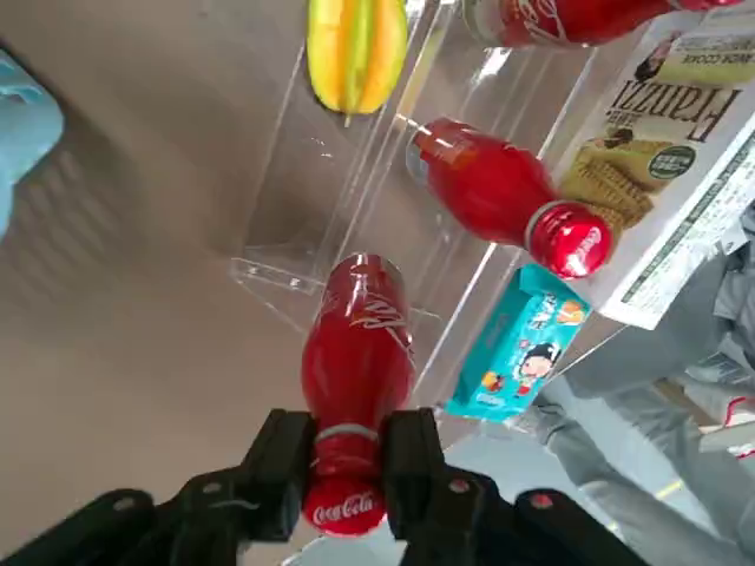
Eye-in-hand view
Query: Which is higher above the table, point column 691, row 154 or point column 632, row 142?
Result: Point column 691, row 154
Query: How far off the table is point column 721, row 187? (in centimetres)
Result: About 25.3 cm
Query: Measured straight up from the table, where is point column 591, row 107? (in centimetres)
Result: About 15.6 cm
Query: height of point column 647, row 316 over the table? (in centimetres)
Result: About 24.9 cm
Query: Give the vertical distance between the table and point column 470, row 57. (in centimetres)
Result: About 0.0 cm
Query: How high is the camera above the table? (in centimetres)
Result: About 40.7 cm
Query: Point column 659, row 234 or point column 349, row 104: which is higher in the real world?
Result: Point column 659, row 234
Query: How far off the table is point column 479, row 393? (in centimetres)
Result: About 18.8 cm
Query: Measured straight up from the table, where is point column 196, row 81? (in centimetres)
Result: About 0.0 cm
